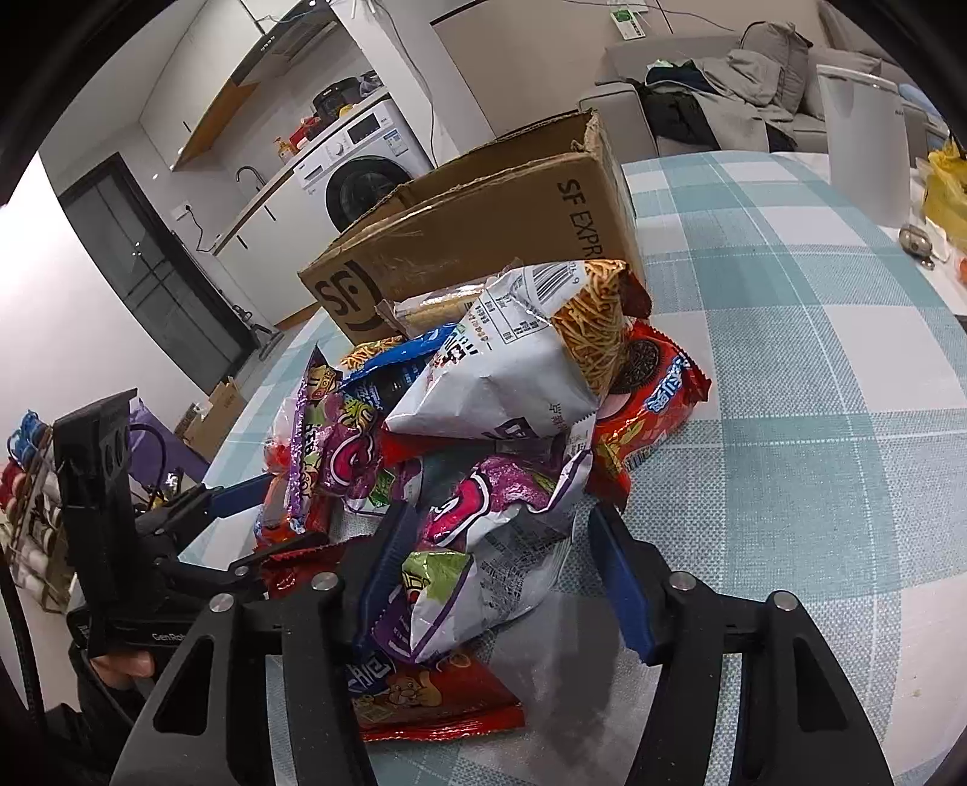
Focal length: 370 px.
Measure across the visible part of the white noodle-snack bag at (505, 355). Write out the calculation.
Physical size ≈ 5.0 cm
Edge pixels: (505, 272), (505, 438)
Size in the image = 438 - 272 = 166 px
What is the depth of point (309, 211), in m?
1.531
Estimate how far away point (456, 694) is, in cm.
9.1
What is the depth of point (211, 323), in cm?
194.3
